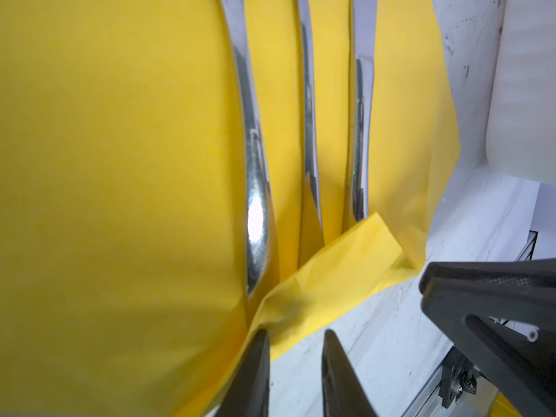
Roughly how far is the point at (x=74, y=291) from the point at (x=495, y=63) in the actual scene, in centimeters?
28.0 cm
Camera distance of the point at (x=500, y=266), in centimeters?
10.1 cm
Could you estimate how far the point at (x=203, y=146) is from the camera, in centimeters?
7.3 cm
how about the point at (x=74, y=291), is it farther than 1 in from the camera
yes
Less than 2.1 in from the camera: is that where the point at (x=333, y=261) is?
no
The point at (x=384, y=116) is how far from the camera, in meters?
0.116 m
